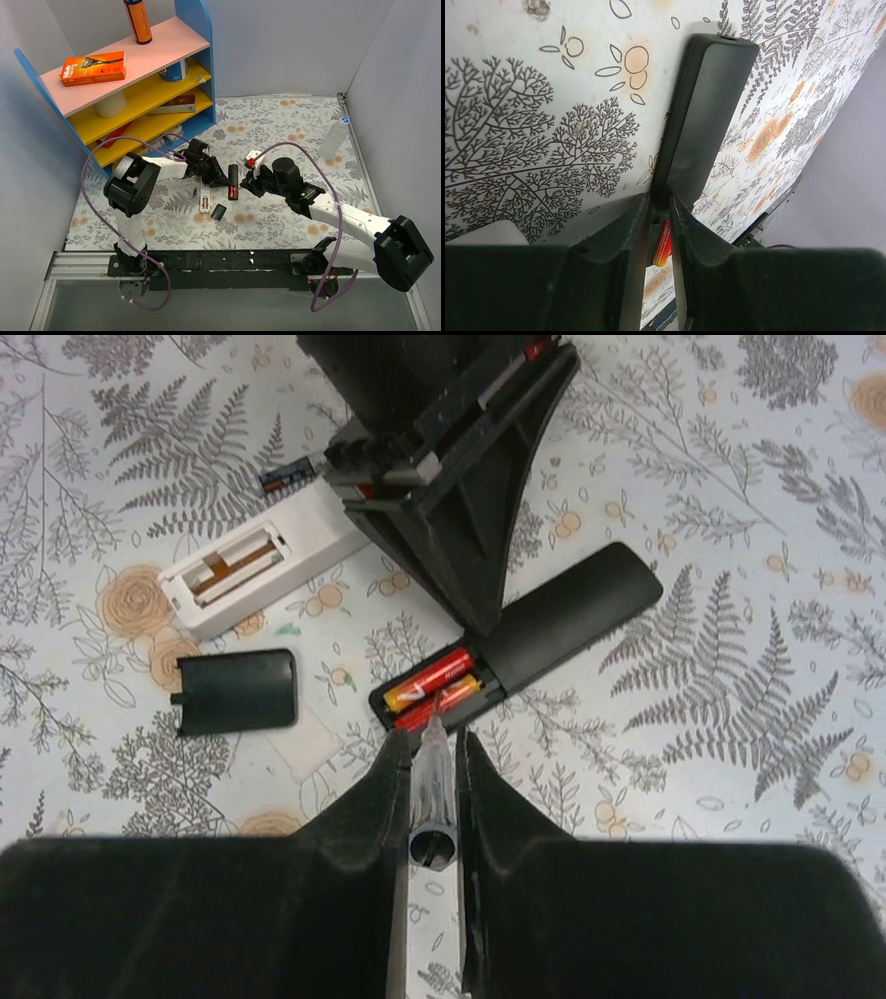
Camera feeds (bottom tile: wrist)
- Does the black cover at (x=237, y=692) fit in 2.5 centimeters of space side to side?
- No
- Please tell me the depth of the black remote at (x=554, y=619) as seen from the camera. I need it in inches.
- Roughly 10.2 inches
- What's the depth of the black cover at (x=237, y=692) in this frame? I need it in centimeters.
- Roughly 25.6 centimeters
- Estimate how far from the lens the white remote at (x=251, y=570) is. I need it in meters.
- Roughly 0.268 meters
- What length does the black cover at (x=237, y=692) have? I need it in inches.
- Roughly 2.4 inches
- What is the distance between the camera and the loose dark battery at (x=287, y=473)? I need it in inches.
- Roughly 11.2 inches
